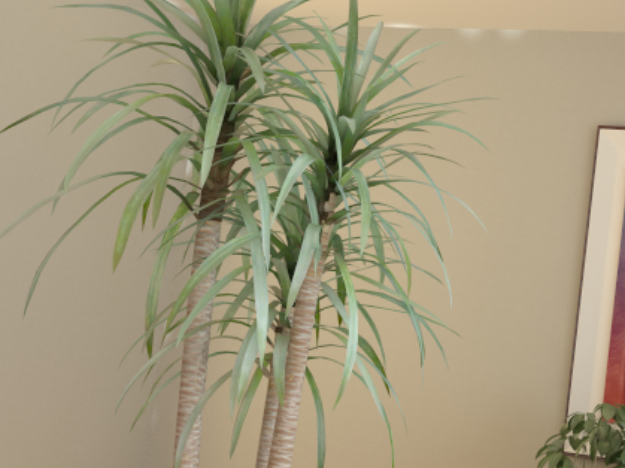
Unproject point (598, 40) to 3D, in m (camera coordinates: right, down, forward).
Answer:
(1.54, -1.04, 6.96)

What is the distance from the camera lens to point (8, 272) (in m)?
6.70

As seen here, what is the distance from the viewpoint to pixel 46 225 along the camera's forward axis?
273 inches

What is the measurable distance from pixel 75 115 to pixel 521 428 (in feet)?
9.42

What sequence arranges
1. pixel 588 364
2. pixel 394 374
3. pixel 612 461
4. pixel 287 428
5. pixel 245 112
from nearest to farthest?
1. pixel 287 428
2. pixel 245 112
3. pixel 612 461
4. pixel 588 364
5. pixel 394 374

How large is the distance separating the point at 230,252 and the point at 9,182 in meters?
4.72

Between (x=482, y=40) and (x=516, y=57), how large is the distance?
0.76ft

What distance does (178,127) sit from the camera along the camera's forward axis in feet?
26.0

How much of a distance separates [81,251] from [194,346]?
4953 millimetres

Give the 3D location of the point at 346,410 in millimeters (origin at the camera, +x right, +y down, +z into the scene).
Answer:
(196, 988, 7357)

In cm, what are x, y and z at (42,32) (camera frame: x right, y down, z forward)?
(-135, -102, 679)

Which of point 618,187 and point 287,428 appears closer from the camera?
point 287,428

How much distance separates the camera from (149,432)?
791 centimetres

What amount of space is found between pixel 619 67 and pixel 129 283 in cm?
300

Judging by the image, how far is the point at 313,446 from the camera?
7420 mm

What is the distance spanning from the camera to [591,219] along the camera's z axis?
22.3 ft

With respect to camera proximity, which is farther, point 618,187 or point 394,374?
point 394,374

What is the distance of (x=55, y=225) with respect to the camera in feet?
23.0

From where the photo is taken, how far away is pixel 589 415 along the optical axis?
571cm

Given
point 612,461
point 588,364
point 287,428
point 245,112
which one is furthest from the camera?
point 588,364

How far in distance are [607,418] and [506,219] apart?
5.16 ft

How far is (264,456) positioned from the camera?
240cm

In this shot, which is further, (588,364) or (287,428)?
(588,364)
